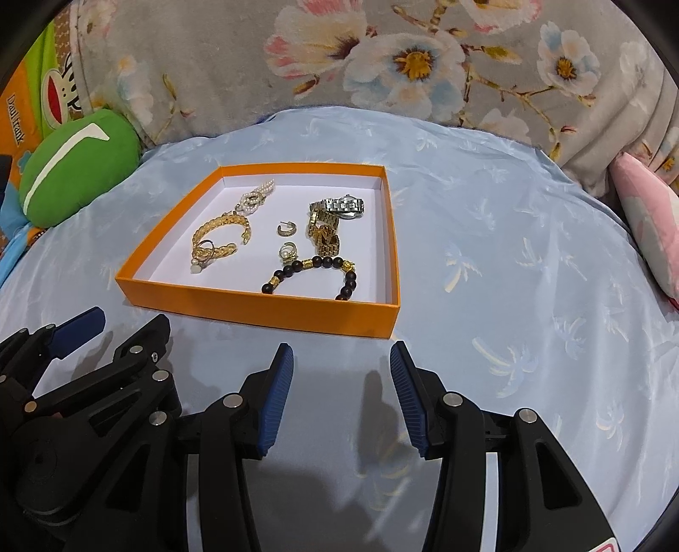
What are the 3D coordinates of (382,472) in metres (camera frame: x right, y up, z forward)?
(0.020, -0.090, 0.102)

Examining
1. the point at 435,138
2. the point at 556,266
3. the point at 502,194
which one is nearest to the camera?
the point at 556,266

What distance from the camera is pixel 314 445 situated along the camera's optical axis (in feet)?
0.367

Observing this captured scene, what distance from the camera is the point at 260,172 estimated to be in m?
0.292

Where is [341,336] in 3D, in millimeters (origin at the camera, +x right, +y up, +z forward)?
(0, -31, 159)

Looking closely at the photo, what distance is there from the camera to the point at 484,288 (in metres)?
0.189

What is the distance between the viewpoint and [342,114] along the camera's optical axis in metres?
0.392

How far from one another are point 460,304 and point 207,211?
10.84 inches

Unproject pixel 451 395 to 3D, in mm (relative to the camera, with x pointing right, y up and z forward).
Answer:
(36, -36, 75)

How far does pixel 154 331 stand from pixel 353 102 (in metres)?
0.486

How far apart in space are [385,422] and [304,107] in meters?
0.513

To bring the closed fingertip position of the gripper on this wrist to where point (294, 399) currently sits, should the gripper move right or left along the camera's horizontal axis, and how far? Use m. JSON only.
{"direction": "left", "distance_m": 0.026}

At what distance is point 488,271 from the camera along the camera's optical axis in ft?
0.668

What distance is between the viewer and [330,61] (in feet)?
1.095

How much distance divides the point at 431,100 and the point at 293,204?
1.151ft

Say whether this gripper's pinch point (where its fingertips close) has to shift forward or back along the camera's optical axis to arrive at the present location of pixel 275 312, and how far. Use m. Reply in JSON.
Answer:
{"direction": "forward", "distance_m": 0.020}

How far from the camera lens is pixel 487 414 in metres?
0.070

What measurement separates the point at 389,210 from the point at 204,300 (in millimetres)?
162

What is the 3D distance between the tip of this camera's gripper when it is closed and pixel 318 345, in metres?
0.029

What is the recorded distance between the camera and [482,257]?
0.708ft

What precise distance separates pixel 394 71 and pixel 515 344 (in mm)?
451

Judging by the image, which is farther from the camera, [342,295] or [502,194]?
[502,194]

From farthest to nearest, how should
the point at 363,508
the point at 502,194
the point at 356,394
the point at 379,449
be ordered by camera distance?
the point at 502,194
the point at 356,394
the point at 379,449
the point at 363,508

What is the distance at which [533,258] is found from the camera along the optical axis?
0.687 ft

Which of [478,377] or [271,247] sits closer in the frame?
[478,377]

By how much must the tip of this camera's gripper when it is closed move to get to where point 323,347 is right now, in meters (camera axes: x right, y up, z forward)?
(-0.012, 0.000, 0.024)

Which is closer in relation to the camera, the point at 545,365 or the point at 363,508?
the point at 363,508
